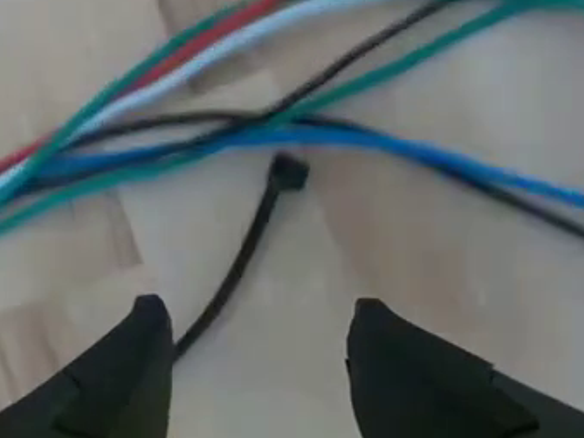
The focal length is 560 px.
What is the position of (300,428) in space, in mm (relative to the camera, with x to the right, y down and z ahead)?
(2, 48, 129)

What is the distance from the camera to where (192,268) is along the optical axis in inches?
5.05

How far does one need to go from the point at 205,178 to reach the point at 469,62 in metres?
0.061

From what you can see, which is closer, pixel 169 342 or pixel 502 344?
pixel 169 342

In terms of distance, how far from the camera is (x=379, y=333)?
9.0cm

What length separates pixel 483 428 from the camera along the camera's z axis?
0.213ft

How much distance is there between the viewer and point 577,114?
12.2 centimetres

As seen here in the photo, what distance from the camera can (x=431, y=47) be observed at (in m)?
0.122

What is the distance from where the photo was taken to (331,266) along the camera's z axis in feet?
0.415

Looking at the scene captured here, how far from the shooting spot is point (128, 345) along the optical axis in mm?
77

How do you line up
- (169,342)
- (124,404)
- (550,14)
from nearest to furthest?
1. (124,404)
2. (169,342)
3. (550,14)

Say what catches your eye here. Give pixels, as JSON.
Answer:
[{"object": "thin black zip tie", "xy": [248, 256]}]

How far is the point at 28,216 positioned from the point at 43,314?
2.5 cm

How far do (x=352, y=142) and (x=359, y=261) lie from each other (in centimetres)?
2.6

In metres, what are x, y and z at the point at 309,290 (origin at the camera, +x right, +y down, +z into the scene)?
(0.003, 0.016, 0.127)

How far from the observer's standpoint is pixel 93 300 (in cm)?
13.0

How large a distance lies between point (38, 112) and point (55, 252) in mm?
34

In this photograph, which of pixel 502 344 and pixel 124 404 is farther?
pixel 502 344
